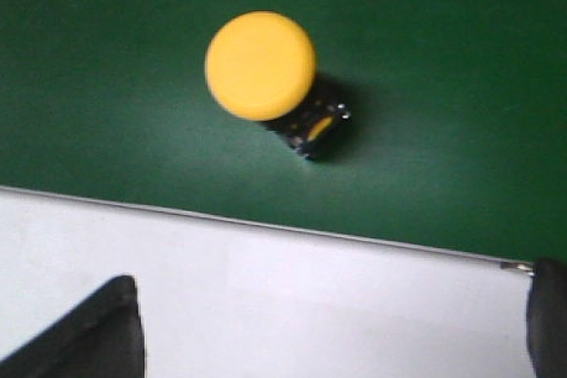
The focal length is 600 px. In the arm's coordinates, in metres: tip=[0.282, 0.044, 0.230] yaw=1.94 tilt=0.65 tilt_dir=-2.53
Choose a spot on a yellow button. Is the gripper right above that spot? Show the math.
Yellow button: at (260, 57)
Going straight down, the gripper lands at: (412, 312)
Error right in the image ≈ -0.033 m
Error up in the image ≈ 0.081 m
Image right, in the arm's axes = (cos(yaw), sin(yaw)) = (cos(1.94), sin(1.94)) = (-0.361, 0.933)
Image up, in the arm's axes = (-sin(yaw), cos(yaw)) = (-0.933, -0.361)
Move = error right × image right + error up × image up = -0.033 × (-0.361, 0.933) + 0.081 × (-0.933, -0.361) = (-0.064, -0.060) m
Target = tip + move = (0.282, 0.044) + (-0.064, -0.060) = (0.218, -0.016) m
Length of the move = √((-0.064)² + (-0.060)²) = 0.088 m
Lined up (within 0.02 m)? 0.088 ≥ 0.02, so no
